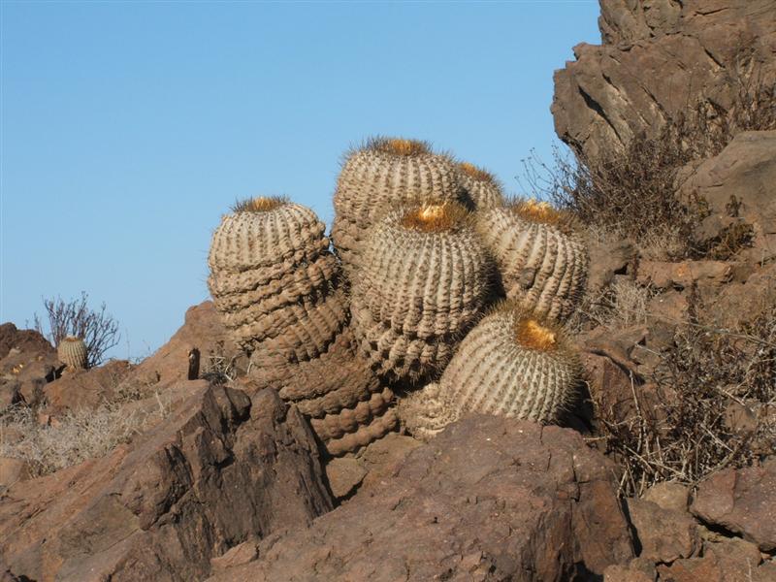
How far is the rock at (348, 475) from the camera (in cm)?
662.3
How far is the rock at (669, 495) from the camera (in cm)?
596.9
